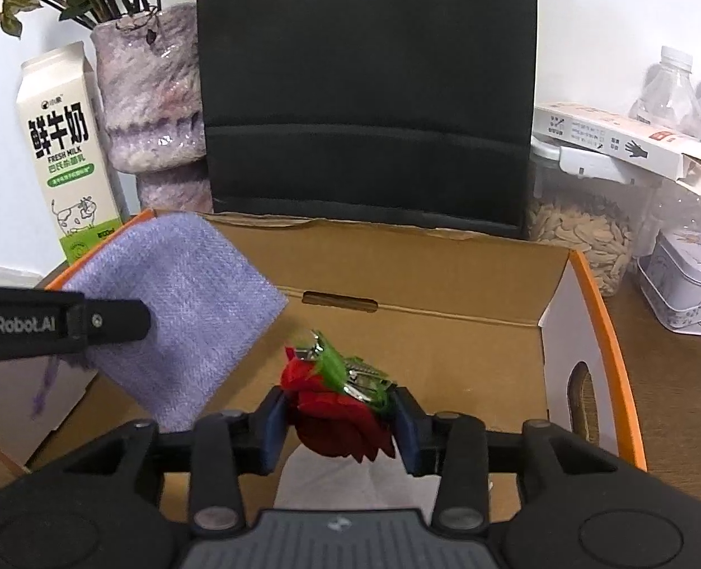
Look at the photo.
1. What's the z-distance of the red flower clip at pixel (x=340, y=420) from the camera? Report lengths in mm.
about 125 mm
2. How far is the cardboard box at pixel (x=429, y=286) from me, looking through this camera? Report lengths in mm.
about 290 mm
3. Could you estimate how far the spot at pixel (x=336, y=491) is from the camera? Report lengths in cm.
about 17.3 cm
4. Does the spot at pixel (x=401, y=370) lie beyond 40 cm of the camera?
no
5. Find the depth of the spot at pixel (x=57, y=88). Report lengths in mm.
about 275 mm
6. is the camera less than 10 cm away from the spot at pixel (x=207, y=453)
yes
